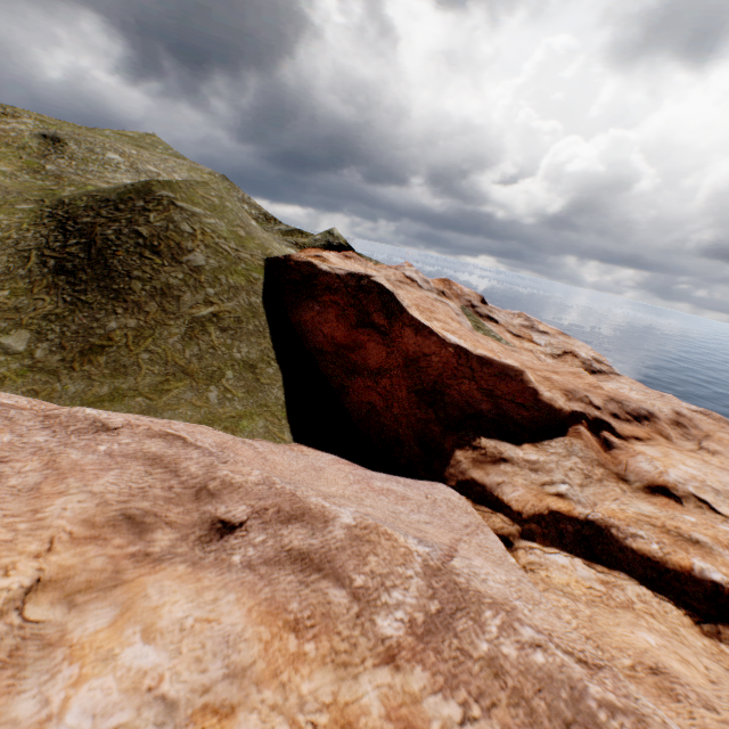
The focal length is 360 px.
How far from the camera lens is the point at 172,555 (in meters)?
11.5

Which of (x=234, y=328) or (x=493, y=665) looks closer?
(x=493, y=665)

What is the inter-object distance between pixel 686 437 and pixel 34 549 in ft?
127

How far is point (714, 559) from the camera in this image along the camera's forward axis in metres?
17.2

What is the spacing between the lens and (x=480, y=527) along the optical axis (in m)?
17.8

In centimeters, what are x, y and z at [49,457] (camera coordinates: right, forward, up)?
(-1121, 1298, -330)

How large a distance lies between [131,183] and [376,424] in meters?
26.7

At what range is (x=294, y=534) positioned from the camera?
12281 mm

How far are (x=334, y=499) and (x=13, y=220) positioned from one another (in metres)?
29.1

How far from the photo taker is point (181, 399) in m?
19.3

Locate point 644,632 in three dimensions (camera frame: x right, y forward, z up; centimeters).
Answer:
(1059, 1380, -1016)

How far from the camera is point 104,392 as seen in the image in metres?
17.9

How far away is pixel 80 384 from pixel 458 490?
20594mm

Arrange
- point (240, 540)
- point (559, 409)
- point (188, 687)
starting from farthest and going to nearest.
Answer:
point (559, 409) → point (240, 540) → point (188, 687)

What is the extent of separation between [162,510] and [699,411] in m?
40.4

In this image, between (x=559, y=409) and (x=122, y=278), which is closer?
(x=122, y=278)

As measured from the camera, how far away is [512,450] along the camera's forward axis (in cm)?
2303

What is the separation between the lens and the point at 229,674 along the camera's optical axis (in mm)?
9047

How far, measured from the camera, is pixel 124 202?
26609 mm

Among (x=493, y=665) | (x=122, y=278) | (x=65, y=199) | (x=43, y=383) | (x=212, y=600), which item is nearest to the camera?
(x=493, y=665)

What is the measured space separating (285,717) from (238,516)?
19.2 ft

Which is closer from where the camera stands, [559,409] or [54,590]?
[54,590]

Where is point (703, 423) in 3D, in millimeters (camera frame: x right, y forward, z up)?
(27920, 30031, -4833)
